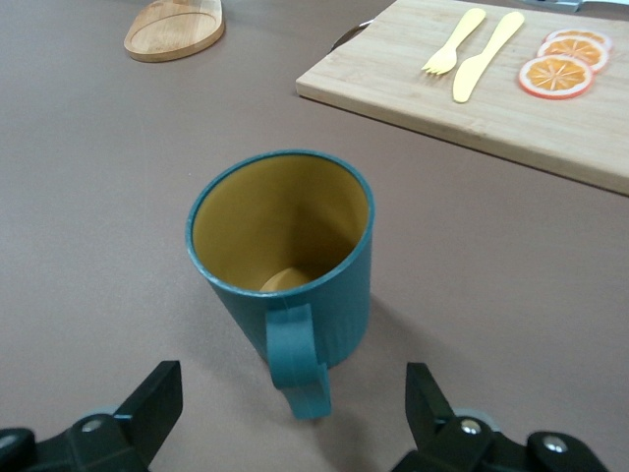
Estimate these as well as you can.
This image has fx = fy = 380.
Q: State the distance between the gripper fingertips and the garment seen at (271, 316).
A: I can't see the garment here.
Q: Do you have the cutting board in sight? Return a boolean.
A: true
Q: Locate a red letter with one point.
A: I can't find the red letter in this picture.
